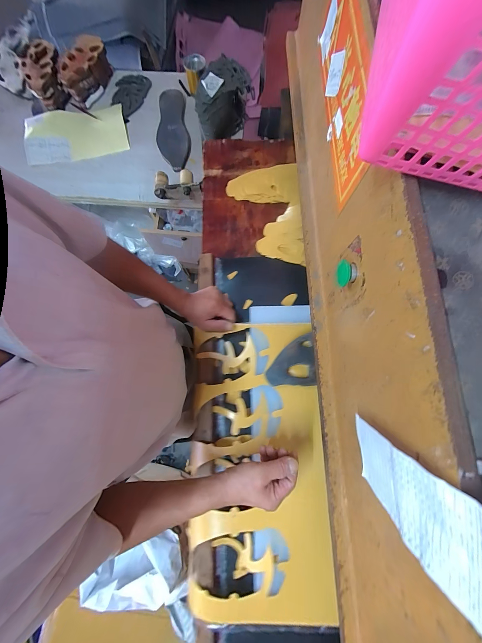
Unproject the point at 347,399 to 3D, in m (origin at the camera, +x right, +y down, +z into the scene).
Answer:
(0.173, 0.127, 0.396)

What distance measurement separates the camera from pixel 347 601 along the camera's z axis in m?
0.39

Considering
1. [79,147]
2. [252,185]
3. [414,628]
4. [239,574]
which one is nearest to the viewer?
[414,628]

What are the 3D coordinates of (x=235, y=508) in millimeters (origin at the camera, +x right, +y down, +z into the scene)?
(-10, 374, 488)

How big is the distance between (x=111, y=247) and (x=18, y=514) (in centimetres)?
39.7

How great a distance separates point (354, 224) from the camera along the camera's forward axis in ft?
1.16

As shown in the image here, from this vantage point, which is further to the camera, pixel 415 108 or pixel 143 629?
pixel 143 629

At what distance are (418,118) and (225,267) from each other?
1.577 ft

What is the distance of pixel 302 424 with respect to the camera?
520 mm

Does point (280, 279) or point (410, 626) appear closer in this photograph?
point (410, 626)

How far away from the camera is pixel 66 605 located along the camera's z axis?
136.0 cm

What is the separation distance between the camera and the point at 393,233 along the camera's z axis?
260 mm

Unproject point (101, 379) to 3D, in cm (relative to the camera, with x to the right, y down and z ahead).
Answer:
(-14.8, 6.1, 25.9)

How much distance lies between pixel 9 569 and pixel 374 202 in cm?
48.1

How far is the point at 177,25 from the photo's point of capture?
66.71 inches

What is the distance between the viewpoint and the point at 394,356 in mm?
270

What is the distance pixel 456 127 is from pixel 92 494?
45.8 cm

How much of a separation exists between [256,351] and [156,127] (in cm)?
93.1

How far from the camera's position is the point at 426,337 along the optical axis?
220 millimetres

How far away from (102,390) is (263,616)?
0.55 m

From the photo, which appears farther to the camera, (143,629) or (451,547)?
(143,629)

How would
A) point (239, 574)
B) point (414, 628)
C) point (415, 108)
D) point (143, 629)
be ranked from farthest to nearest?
point (143, 629)
point (239, 574)
point (414, 628)
point (415, 108)

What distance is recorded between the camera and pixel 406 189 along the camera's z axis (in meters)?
0.24
